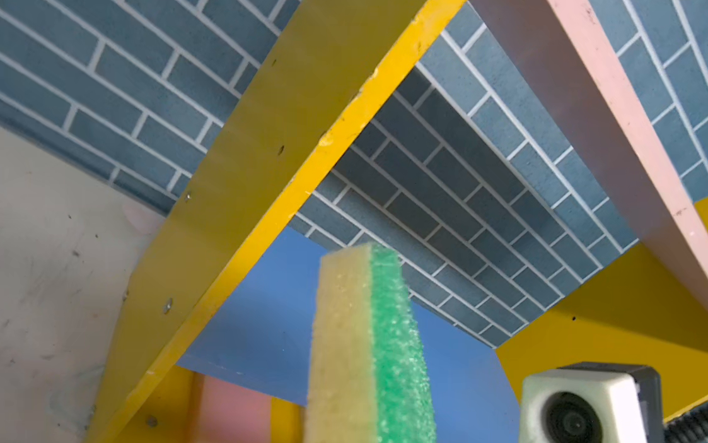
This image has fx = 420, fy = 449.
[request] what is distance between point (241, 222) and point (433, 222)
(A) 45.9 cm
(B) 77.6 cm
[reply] A
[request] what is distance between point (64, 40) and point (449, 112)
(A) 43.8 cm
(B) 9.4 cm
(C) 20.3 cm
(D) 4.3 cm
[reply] A
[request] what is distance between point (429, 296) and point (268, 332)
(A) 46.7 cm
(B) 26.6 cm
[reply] A
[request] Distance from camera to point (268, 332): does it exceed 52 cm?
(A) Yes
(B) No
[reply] B
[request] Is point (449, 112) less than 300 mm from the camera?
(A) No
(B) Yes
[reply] A
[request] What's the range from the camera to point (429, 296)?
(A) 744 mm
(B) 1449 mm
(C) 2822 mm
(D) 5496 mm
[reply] A
